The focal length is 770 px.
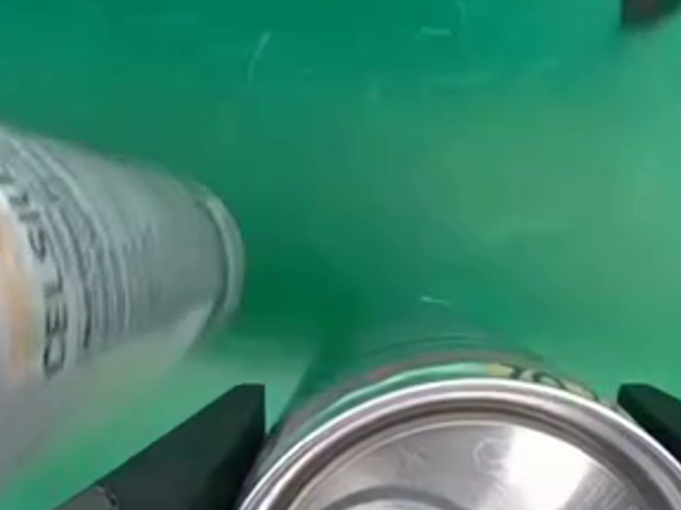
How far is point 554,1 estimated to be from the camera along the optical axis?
229 millimetres

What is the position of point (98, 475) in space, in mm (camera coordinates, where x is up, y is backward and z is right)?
(-69, -240, -75)

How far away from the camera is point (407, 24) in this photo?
23.1 centimetres

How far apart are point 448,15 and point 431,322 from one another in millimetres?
92

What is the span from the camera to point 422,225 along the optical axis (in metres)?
0.23

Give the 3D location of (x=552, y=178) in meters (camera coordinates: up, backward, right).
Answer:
(0.023, -0.230, 0.064)

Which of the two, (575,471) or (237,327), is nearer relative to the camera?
(575,471)

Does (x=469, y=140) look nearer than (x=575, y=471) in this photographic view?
No

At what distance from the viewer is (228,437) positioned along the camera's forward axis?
0.09 metres

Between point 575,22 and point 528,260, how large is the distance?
0.238 ft

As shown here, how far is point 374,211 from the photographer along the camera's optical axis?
0.23 meters

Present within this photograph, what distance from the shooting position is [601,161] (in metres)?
0.23

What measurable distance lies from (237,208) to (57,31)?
74 mm

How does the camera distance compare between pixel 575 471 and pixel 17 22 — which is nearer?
pixel 575 471

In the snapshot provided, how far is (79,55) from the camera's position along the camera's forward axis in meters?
0.23

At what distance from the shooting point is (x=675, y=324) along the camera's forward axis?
0.754ft

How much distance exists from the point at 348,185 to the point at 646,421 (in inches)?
5.97

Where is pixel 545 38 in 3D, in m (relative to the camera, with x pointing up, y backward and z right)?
(0.064, -0.229, 0.061)

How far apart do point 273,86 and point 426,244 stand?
6.6cm

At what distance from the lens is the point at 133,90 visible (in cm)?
23.5

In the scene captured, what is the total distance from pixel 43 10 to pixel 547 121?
6.03 inches
